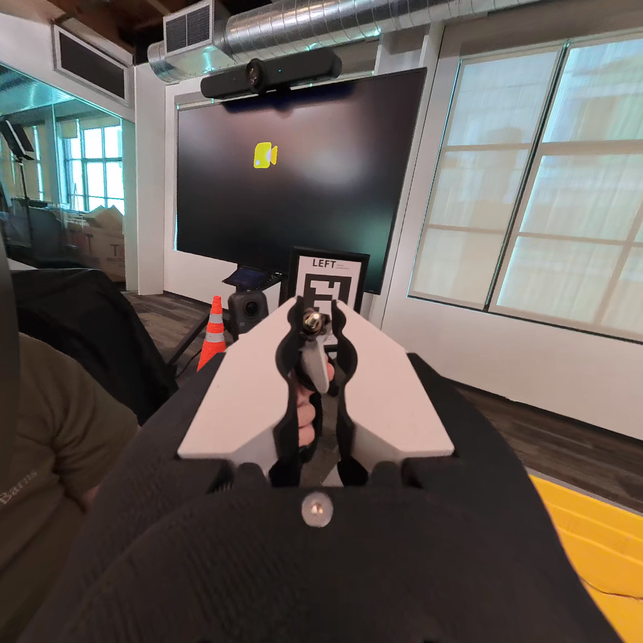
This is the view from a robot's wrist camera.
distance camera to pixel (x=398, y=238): 2629 mm
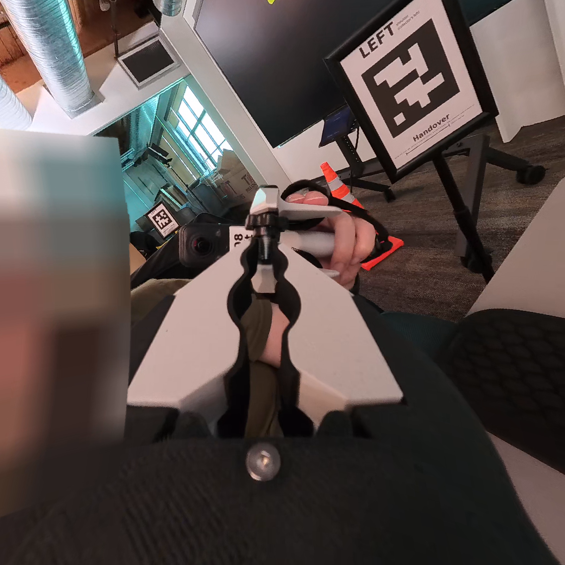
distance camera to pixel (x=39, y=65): 2504 mm
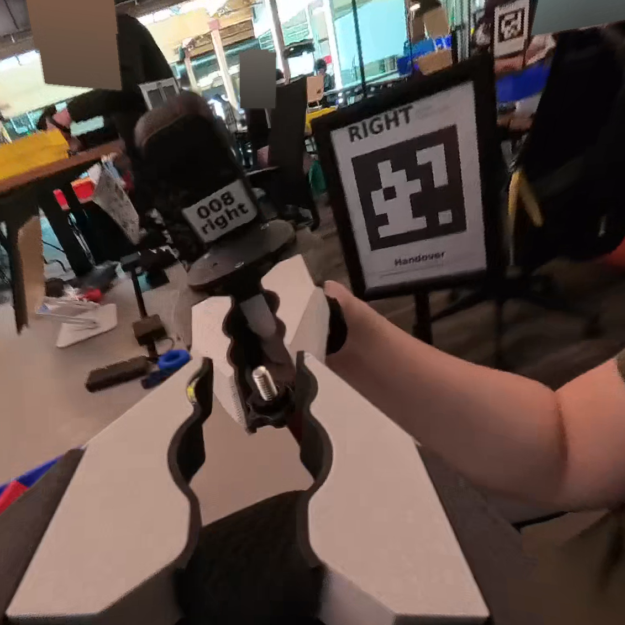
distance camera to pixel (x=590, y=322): 1938 mm
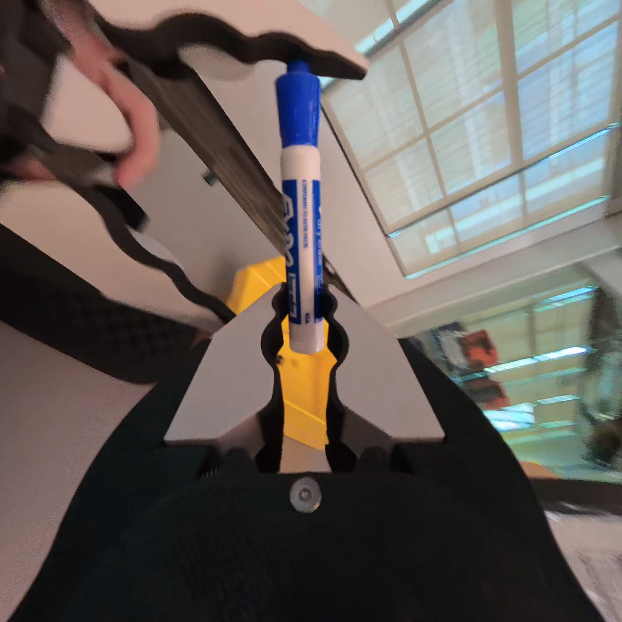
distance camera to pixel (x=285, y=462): 402 mm
